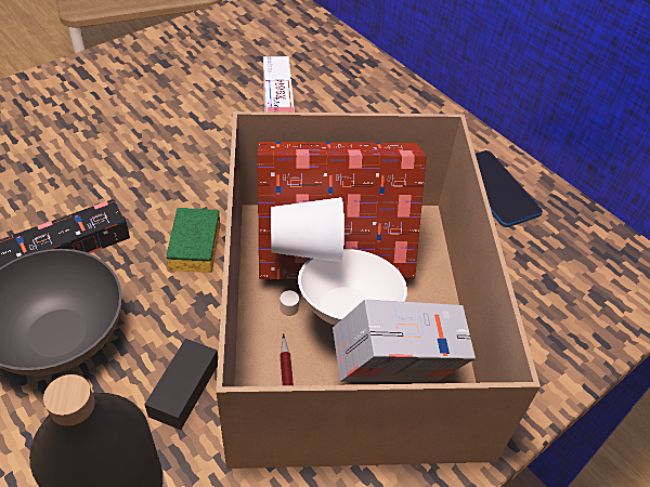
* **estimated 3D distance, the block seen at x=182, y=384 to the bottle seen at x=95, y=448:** 30.2 centimeters
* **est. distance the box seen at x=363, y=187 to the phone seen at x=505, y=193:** 30.0 centimeters
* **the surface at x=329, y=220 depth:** 79.1 centimeters
